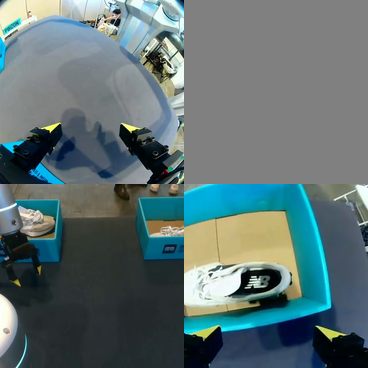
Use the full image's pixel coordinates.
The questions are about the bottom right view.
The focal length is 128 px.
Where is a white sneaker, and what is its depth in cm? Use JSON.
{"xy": [232, 282], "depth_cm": 22.0}
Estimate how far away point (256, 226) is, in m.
0.34
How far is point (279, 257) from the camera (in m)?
0.35
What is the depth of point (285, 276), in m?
0.23
